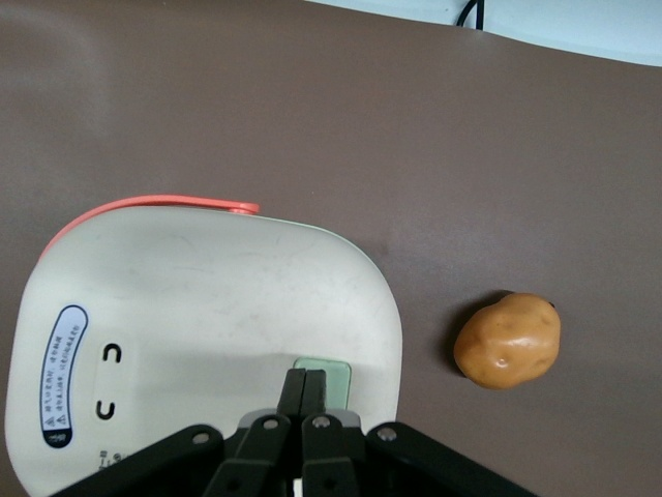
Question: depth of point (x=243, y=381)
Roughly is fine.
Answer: Maybe 18 cm.

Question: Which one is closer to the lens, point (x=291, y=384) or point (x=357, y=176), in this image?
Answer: Point (x=291, y=384).

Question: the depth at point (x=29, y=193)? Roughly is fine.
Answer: Around 36 cm.

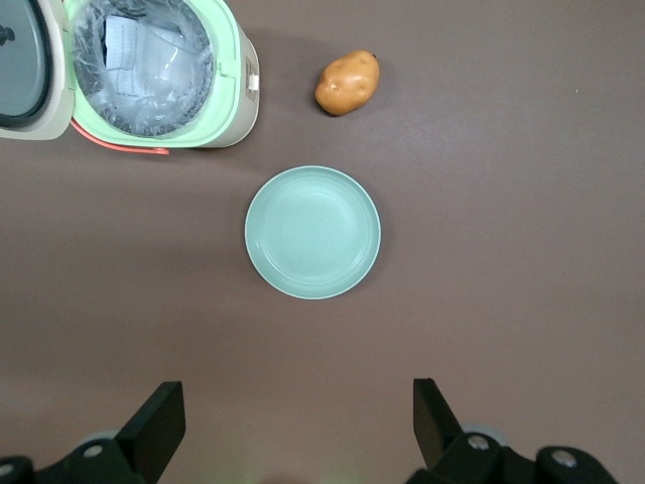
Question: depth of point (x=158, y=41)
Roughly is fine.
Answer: Maybe 36 cm.

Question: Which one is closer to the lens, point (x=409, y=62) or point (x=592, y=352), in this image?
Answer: Point (x=409, y=62).

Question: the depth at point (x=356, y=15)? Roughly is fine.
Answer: Around 53 cm.

